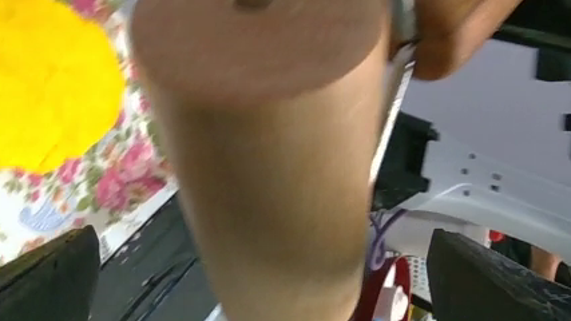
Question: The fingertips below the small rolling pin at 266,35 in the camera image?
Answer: yes

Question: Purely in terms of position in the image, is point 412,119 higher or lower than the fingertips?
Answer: higher

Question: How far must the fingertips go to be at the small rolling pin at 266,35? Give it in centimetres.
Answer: 7.5

